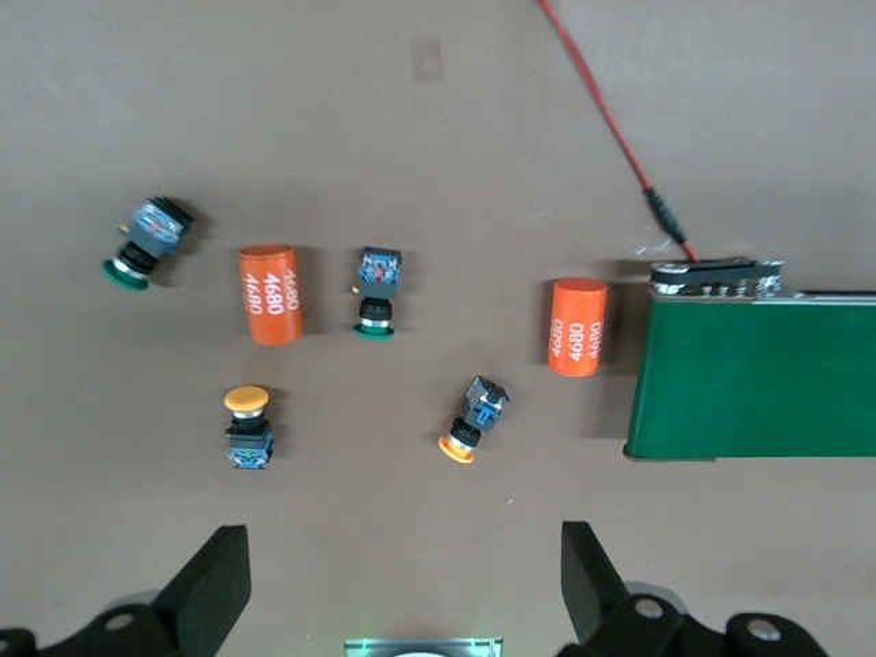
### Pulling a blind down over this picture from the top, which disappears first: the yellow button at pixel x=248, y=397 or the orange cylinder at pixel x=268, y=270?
the orange cylinder

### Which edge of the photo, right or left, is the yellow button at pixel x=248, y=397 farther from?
right

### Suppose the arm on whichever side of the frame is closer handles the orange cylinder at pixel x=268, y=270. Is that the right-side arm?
no

